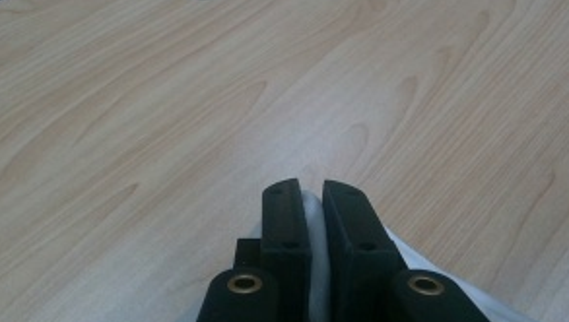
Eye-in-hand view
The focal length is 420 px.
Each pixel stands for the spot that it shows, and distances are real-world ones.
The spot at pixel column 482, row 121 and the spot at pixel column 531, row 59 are 6.5 centimeters apart.
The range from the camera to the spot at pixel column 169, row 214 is 21.3 centimeters.
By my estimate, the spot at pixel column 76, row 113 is 24.5 centimeters from the camera.
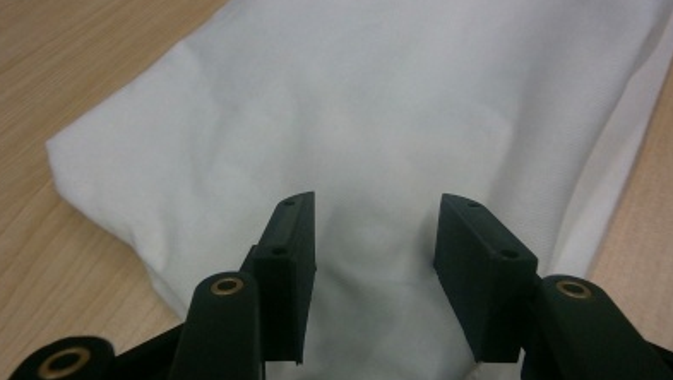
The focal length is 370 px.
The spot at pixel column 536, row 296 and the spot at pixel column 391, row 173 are 6.8 centimeters apart.
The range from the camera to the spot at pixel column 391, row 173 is 12.7 centimeters.
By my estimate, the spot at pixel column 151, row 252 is 12.6 centimeters from the camera.
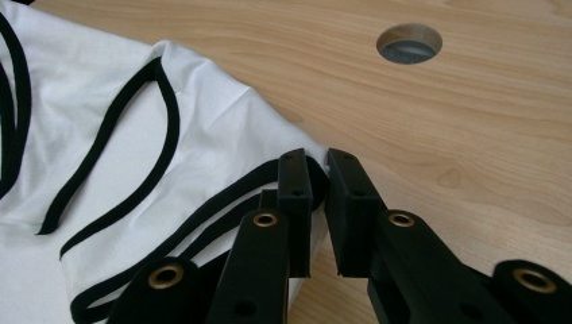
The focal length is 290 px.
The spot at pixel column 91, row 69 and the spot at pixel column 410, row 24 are 26.4 centimeters apart.
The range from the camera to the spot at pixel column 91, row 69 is 23.0 centimeters.
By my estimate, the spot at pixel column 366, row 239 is 7.8 centimeters from the camera.
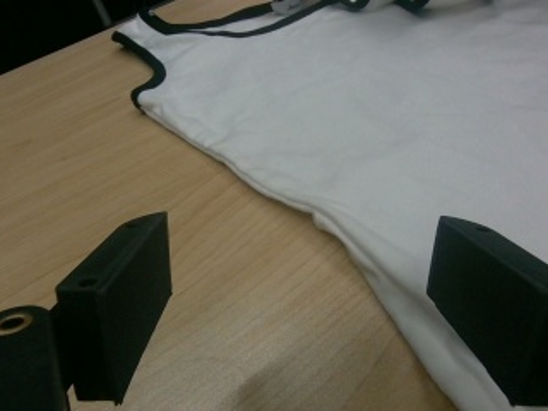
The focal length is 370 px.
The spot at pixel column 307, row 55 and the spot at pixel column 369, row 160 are 12.5 centimeters apart.
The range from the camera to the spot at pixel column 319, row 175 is 17.3 centimeters.
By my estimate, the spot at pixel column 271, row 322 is 13.1 centimeters from the camera.
